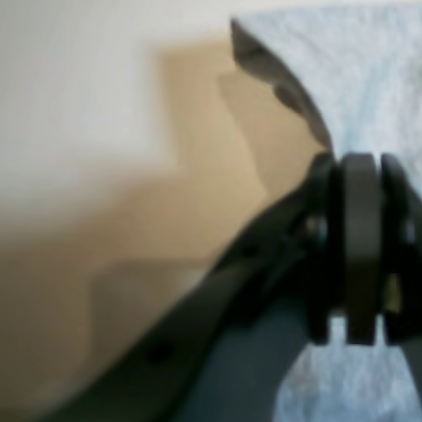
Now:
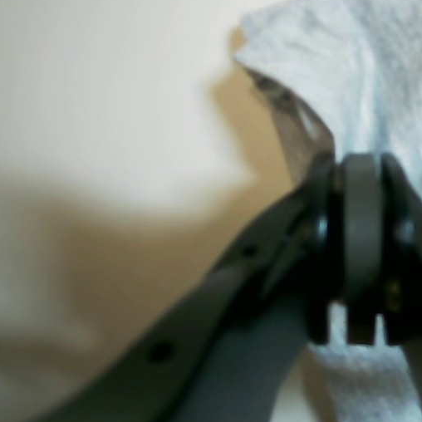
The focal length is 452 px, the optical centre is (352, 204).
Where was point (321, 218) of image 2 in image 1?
on the gripper
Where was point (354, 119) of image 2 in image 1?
moved
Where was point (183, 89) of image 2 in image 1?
hidden
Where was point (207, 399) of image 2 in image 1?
on the gripper
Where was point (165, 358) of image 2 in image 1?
on the gripper
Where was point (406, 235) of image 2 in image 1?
on the gripper
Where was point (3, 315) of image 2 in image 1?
out of view
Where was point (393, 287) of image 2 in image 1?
on the gripper
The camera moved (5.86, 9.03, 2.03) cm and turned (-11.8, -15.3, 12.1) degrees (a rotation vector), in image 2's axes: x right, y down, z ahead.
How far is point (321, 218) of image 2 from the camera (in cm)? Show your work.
Same point in image 1: it moves with the camera, so can't triangulate
Depth by eye: about 9.9 cm
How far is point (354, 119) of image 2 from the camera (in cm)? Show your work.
Same point in image 1: it moved, so can't triangulate
Depth by eye: about 13.8 cm
